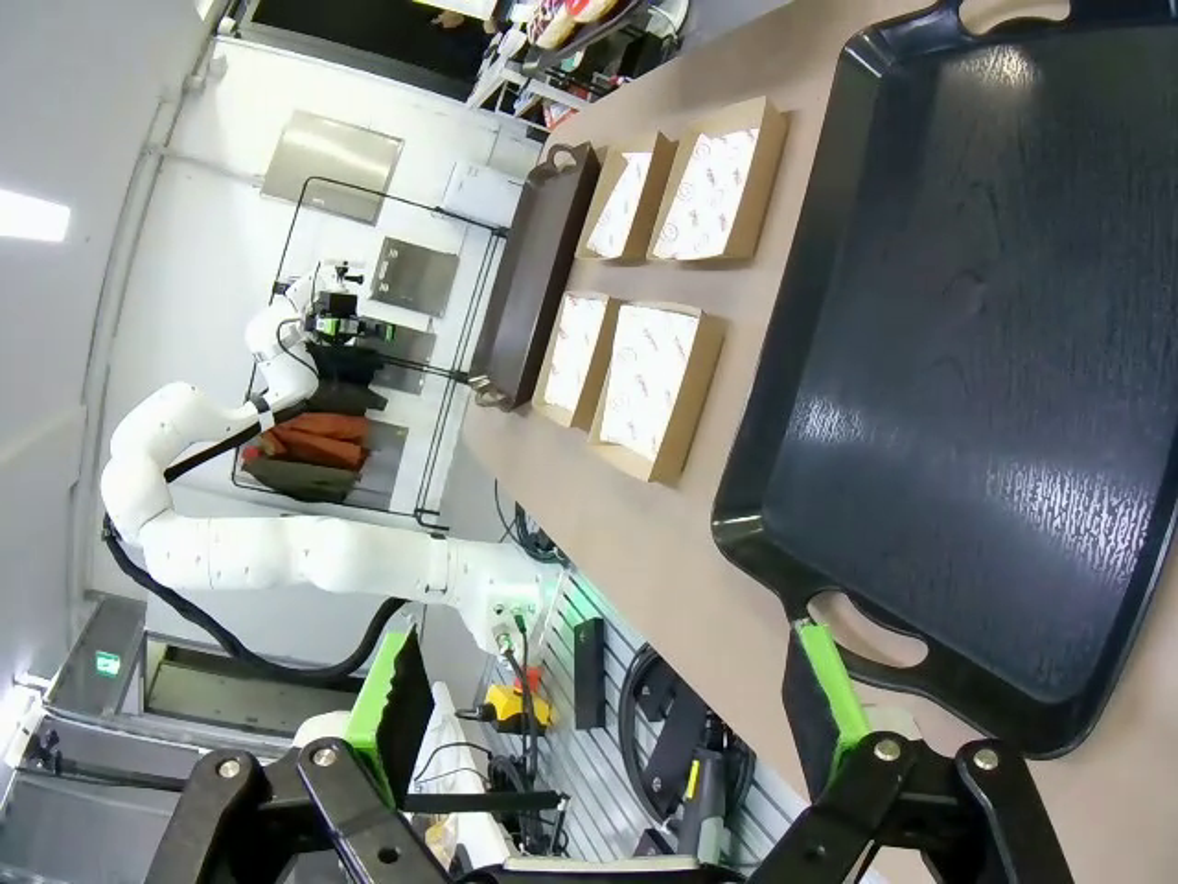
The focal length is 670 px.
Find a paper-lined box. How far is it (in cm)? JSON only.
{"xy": [575, 369], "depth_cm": 73.9}
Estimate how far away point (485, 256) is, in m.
4.158
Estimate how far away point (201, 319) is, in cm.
355.2
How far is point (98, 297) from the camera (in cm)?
292.3
